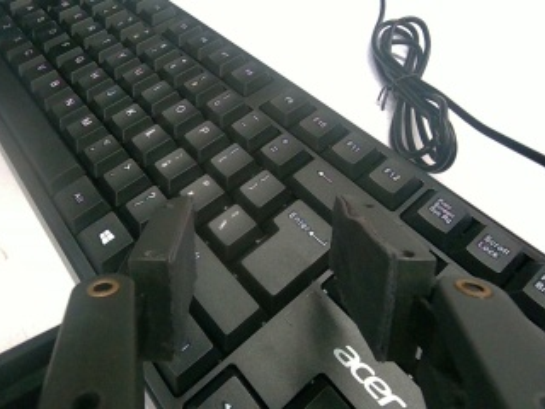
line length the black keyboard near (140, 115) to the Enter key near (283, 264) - 97 mm
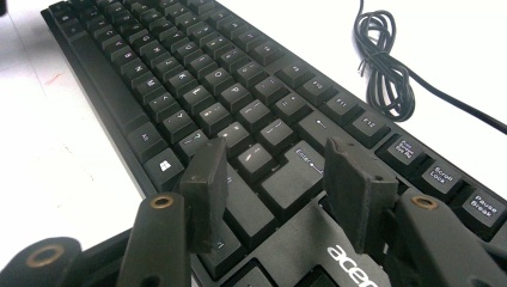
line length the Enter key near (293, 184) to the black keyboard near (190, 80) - 94 mm
